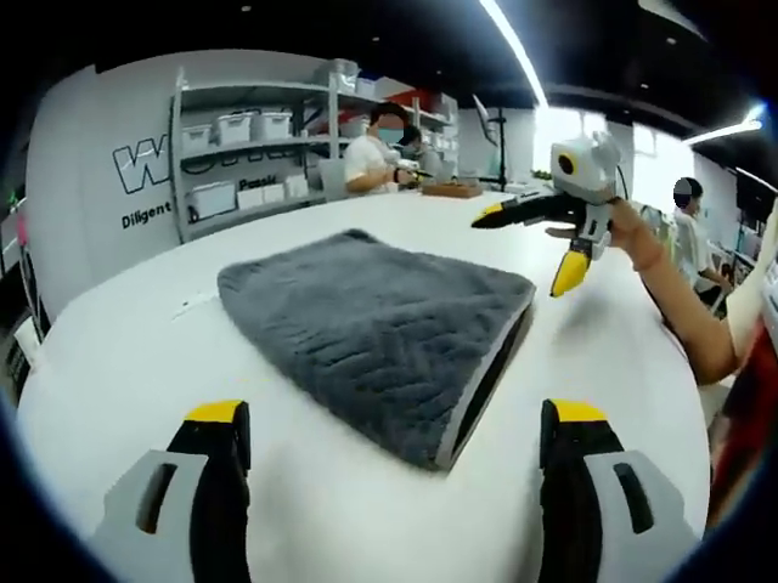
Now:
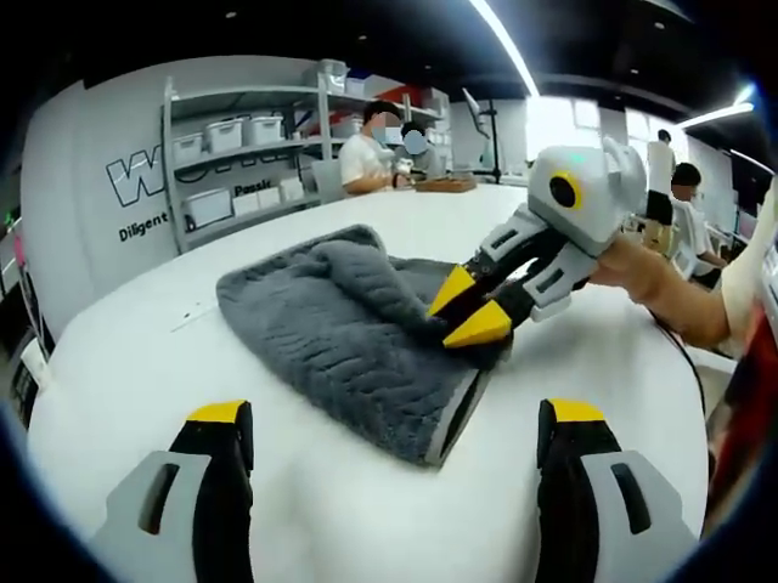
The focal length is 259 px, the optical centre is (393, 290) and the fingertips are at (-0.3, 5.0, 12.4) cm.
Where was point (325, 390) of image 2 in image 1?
[329, 386]
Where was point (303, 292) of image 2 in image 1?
[308, 283]
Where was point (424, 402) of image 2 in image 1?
[435, 403]
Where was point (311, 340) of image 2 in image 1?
[316, 333]
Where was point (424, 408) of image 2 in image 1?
[435, 409]
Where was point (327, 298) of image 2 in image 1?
[333, 290]
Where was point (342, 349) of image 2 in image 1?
[348, 342]
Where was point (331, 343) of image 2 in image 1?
[337, 336]
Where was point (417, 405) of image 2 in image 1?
[427, 405]
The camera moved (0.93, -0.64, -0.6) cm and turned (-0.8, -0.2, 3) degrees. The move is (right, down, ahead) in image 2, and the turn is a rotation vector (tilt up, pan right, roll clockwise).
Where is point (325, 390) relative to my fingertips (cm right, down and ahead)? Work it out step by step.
In image 1: (329, 386)
Lens distortion: too large to triangulate
Depth ≈ 15.9 cm
Right of the camera ≈ -4.6 cm
Down from the camera ≈ 6.7 cm
Offset = (right, down, depth) - fingertips = (-4.6, 6.7, 15.9) - (-0.3, 5.0, 12.4) = (-4.3, 1.7, 3.5) cm
Would the fingertips close on that exact spot? no
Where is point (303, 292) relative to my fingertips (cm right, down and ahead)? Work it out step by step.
In image 1: (308, 283)
Lens distortion: small
Without the rotation = (308, 283) rotated by (0.8, 0.2, -3) degrees = (309, 284)
Parallax in y = 284 - 292 = -8 px, too small to triangulate
Depth ≈ 28.0 cm
Right of the camera ≈ -10.2 cm
Down from the camera ≈ 0.2 cm
Offset = (right, down, depth) - fingertips = (-10.2, 0.2, 28.0) - (-0.3, 5.0, 12.4) = (-9.9, -4.8, 15.6) cm
Would the fingertips close on that exact spot? no
